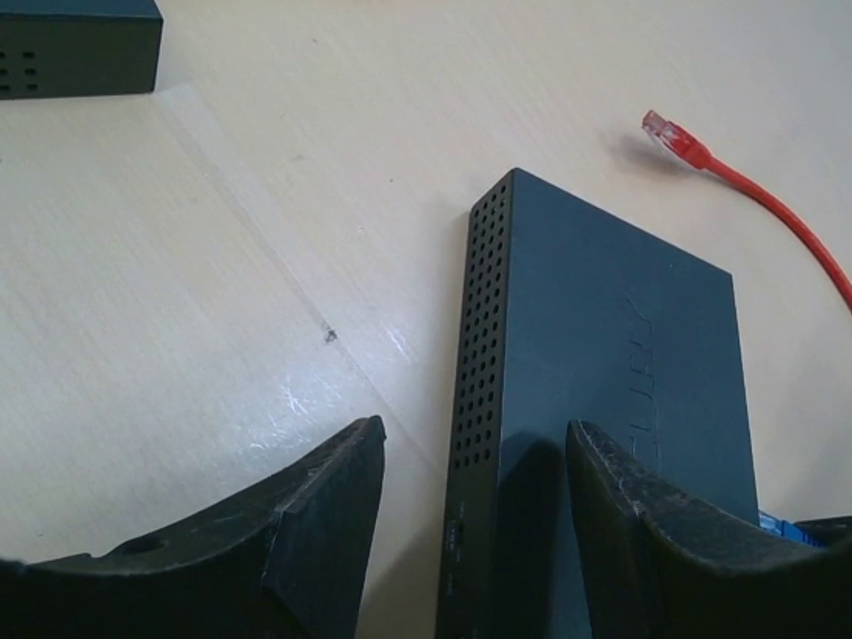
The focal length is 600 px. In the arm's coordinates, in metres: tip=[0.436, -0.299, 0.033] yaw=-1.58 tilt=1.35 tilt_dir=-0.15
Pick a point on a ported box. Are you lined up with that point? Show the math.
Ported box: at (73, 40)
Going straight down, the gripper lands at: (469, 432)
Gap right in the picture: about -0.100 m
Gap up in the picture: about 0.066 m
Picture right, in the arm's axes = (cos(yaw), sin(yaw)) = (cos(-1.58), sin(-1.58)) = (-0.009, -1.000)
Picture up, in the arm's axes = (-sin(yaw), cos(yaw)) = (1.000, -0.009)
Move = gap right * picture right + gap up * picture up = -0.100 * (-0.009, -1.000) + 0.066 * (1.000, -0.009) = (0.067, 0.099) m
Goal = tip + move = (0.436, -0.299) + (0.067, 0.099) = (0.503, -0.200) m
Distance to move = sqrt(0.067^2 + 0.099^2) = 0.120 m
Lined up (within 0.02 m)? 0.120 >= 0.02, so no
